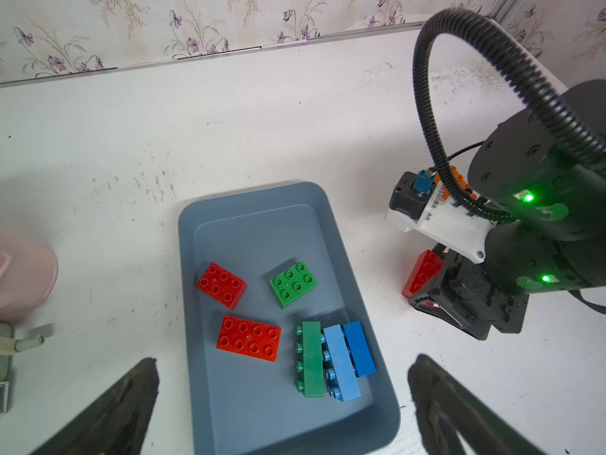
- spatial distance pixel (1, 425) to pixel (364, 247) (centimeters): 41.8
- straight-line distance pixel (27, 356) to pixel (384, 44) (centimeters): 74.7
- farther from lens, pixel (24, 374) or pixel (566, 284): pixel (24, 374)
